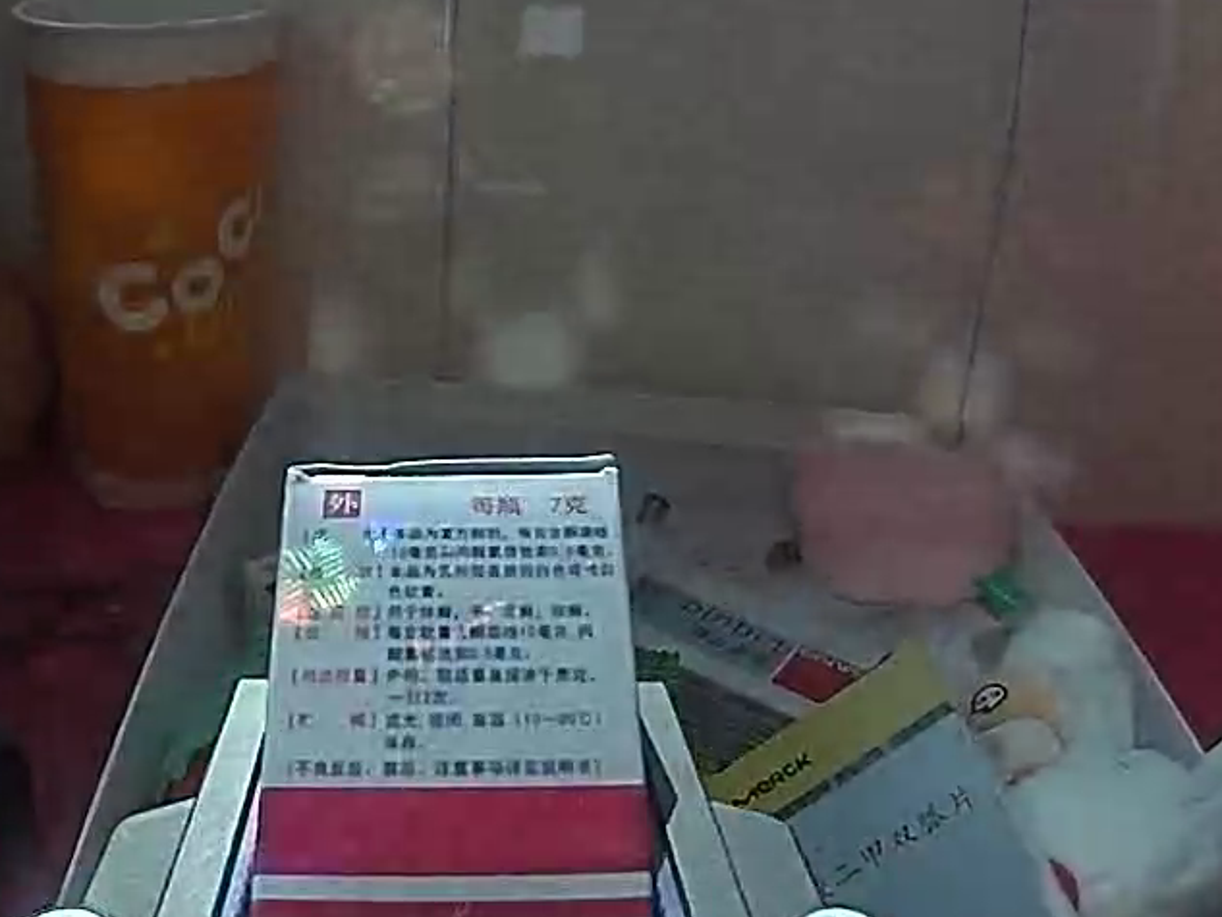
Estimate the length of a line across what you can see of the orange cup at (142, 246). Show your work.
True size ≈ 6.8 cm
Opposite edges: (47, 258), (262, 232)
Apparent size = sqrt((262 - 47)^2 + (258 - 232)^2) = 217 px
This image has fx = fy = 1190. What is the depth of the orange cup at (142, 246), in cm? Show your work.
Depth = focal length * true size / apparent size = 1190 * 6.8 / 217 = 37.3 cm
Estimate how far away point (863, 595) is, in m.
0.357
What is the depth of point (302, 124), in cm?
40.0
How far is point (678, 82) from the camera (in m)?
0.381
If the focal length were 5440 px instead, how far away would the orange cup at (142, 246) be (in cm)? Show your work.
Depth = focal length * true size / apparent size = 5440 * 6.8 / 217 = 170.5 cm
